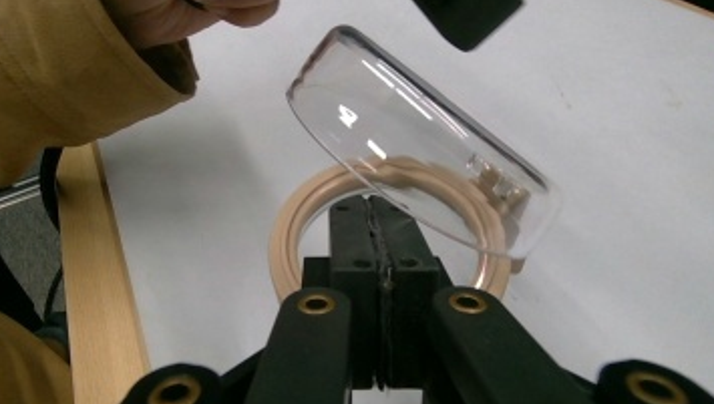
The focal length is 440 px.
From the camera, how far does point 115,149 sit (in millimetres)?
313

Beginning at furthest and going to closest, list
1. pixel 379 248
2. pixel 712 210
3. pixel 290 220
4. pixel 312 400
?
pixel 712 210 → pixel 290 220 → pixel 379 248 → pixel 312 400

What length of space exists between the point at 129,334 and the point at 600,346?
9.55 inches

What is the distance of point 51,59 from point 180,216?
0.379 ft

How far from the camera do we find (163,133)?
1.059ft

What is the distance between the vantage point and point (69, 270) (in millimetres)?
257

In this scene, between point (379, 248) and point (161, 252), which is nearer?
point (379, 248)

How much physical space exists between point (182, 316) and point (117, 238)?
0.081m

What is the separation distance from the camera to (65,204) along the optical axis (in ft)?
0.942

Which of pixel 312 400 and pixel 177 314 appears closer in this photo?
pixel 312 400

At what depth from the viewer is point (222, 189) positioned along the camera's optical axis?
0.287 m

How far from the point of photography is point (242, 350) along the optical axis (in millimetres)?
217

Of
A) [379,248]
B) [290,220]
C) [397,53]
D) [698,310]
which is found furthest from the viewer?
[397,53]

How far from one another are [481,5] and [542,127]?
7.92 inches

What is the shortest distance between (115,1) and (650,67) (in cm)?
37.3

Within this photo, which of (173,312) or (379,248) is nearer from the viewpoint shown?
(379,248)

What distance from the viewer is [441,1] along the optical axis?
0.448 ft

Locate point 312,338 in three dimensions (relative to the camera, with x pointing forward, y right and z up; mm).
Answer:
(63, -6, -20)

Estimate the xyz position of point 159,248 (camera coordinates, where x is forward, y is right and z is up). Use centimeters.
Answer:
(25.7, -12.0, -2.8)

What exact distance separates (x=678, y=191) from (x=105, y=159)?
0.377 meters

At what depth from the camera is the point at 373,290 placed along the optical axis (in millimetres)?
78

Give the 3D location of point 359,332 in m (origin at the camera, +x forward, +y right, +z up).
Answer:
(0.078, 0.000, -0.023)

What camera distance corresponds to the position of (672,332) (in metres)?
0.218
